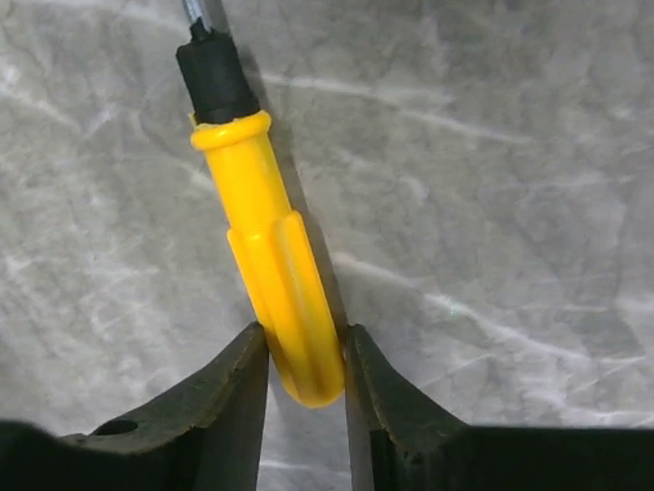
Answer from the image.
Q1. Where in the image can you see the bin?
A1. I can't spot any bin.

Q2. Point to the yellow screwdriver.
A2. (x=264, y=244)

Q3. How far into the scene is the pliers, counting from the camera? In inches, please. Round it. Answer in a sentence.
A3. I don't see any pliers in this image.

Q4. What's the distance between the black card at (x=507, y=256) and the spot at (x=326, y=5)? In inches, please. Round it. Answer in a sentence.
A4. I can't tell, because I don't see any black card.

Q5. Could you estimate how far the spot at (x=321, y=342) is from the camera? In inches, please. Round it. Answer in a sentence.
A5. The depth is 5 inches.

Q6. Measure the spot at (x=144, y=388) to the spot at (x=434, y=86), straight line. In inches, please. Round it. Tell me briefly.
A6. Roughly 5 inches in a straight line.

